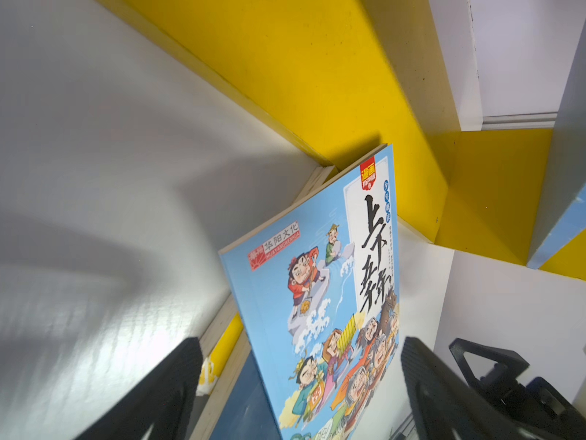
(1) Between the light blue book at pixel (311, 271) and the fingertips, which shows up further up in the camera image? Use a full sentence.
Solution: In the camera image, the light blue book at pixel (311, 271) appears further up.
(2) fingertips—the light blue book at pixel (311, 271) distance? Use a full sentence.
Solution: The Euclidean distance from the gripper fingertips to the light blue book at pixel (311, 271) is 57 millimeters.
